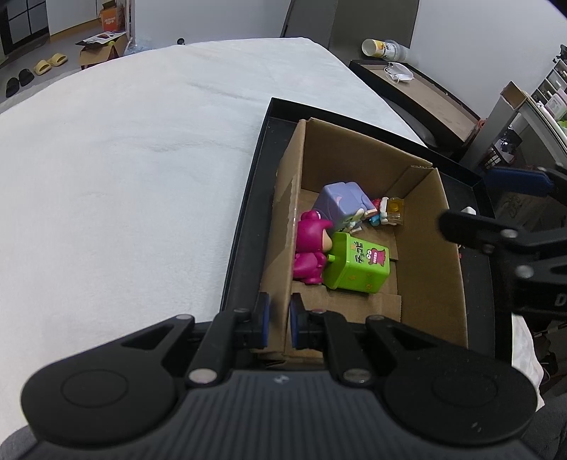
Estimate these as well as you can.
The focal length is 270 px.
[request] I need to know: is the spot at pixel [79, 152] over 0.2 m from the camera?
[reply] Yes.
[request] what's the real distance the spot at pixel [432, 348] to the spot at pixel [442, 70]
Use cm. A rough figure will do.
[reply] ~101 cm
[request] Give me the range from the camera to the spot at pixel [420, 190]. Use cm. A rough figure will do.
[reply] Its depth is about 25 cm.
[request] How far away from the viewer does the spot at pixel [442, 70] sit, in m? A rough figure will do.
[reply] The camera is 0.66 m from the spot at pixel [442, 70].
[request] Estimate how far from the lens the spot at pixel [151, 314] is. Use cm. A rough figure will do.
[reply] About 20 cm from the camera.
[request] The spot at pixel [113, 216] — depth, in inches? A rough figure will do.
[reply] Maybe 9 in.
